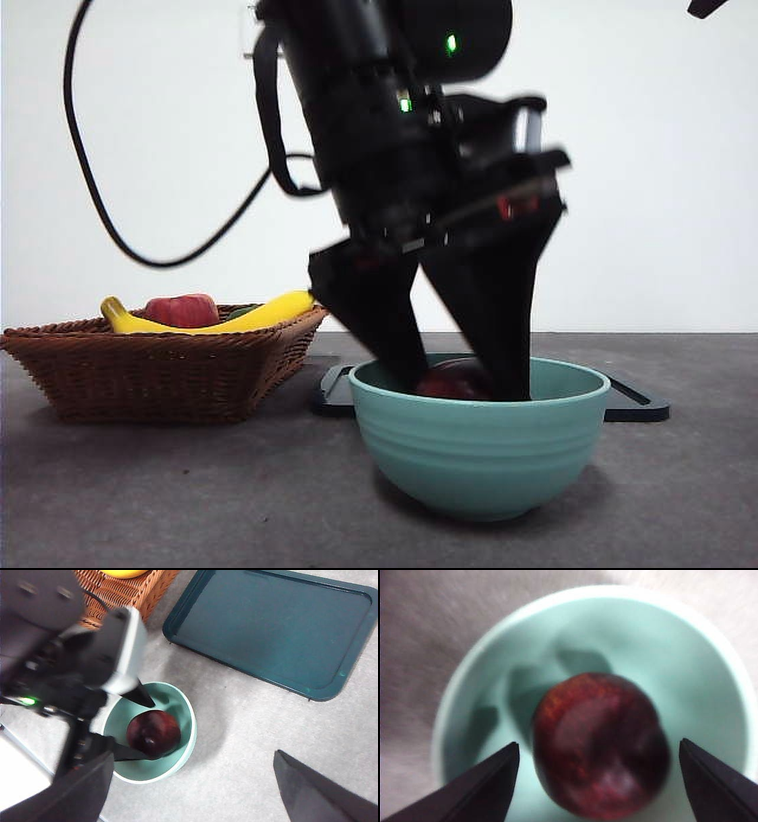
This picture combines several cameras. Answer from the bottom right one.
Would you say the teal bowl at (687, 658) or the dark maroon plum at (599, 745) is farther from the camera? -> the teal bowl
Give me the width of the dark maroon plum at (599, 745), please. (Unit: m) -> 0.052 m
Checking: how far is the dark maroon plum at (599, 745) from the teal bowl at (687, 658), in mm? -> 57 mm
